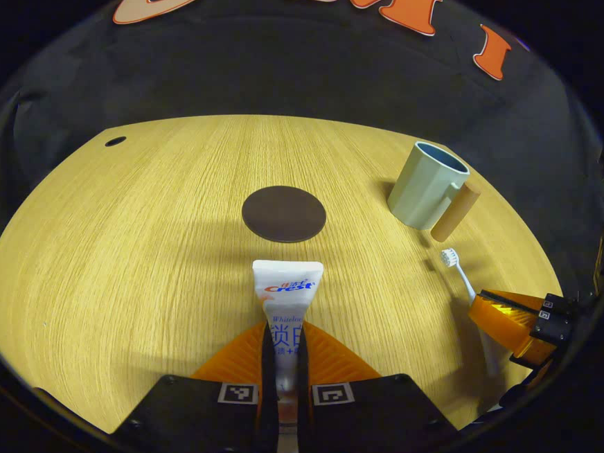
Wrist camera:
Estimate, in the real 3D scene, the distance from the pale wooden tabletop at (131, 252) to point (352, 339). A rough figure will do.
23 centimetres.

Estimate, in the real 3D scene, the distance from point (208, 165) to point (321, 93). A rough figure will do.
37 centimetres.

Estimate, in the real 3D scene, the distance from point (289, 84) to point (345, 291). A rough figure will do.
53 centimetres.

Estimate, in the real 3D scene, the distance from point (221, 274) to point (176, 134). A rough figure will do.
37 centimetres.

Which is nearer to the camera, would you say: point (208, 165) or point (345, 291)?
Point (345, 291).

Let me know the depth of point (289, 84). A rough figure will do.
44 centimetres.

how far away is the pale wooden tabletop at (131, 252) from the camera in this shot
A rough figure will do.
18 centimetres.

